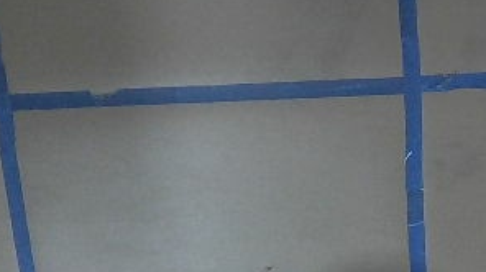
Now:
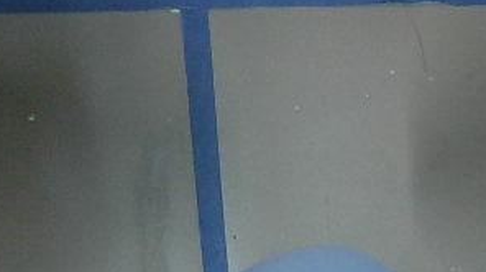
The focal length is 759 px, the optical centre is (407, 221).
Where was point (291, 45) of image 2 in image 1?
out of view
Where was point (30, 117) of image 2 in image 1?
out of view
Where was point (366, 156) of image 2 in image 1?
out of view
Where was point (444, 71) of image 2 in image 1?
out of view
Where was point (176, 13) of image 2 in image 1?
out of view
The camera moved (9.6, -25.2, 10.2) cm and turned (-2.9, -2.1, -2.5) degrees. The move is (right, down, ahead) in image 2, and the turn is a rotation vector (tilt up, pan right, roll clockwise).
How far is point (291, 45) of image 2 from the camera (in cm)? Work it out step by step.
Match in image 1: out of view, so can't triangulate
Depth: about 27.2 cm
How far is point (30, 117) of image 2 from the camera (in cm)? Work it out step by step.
Match in image 1: out of view, so can't triangulate
Depth: about 28.6 cm
